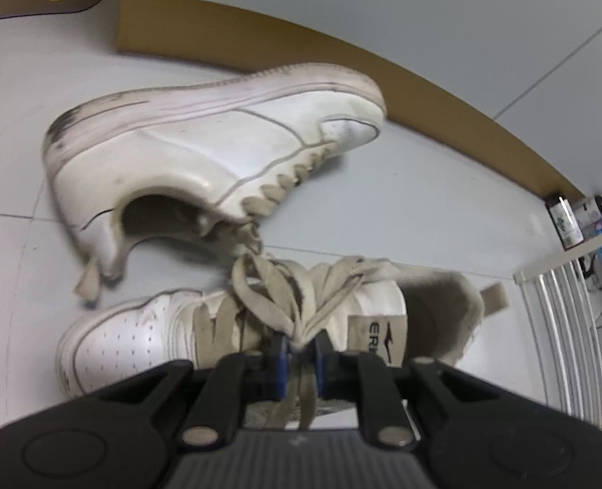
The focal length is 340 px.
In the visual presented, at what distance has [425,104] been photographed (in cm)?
39.7

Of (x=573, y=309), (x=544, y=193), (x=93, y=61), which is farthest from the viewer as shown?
(x=544, y=193)

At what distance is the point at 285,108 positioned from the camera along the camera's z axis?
0.22 meters

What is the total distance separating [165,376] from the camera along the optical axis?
85 millimetres

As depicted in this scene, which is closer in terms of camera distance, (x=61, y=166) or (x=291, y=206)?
(x=61, y=166)

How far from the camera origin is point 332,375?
0.10 m

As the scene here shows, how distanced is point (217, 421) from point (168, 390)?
0.02 meters

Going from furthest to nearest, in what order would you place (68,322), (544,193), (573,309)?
(544,193) → (573,309) → (68,322)

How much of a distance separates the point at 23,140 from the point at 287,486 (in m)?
0.34

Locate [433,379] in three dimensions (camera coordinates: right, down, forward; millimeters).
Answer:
(37, 37, 82)

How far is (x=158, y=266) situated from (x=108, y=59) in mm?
257

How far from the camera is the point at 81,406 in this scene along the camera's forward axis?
6.4 centimetres

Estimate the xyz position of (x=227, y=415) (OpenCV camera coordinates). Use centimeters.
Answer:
(-1.7, 4.0, 6.9)

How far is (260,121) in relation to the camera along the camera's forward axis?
213mm

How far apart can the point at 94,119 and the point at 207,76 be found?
0.657 ft

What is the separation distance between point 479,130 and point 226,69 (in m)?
0.37

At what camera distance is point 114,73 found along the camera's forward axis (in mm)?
285

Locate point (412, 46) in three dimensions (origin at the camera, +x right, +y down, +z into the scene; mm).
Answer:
(123, -222, 308)

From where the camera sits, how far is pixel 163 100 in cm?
19.2

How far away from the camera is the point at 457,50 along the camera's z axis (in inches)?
12.02

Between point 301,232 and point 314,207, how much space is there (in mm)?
33

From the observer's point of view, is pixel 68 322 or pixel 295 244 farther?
pixel 295 244

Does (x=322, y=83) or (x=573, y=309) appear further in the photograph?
(x=573, y=309)
